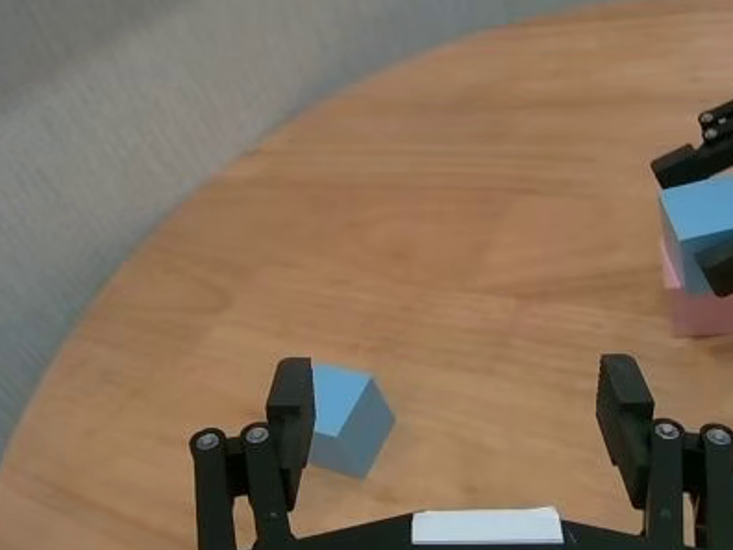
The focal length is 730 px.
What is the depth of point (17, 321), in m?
0.45
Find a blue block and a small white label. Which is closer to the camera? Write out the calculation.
Blue block: at (354, 421), depth ≈ 28.4 cm
Small white label: at (485, 525), depth ≈ 11.4 cm
Depths: 11.4 < 28.4
Closer to the camera: small white label
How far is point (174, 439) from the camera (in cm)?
34.0
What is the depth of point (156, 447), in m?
0.34
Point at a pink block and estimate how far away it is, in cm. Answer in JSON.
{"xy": [700, 315], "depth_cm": 28.6}
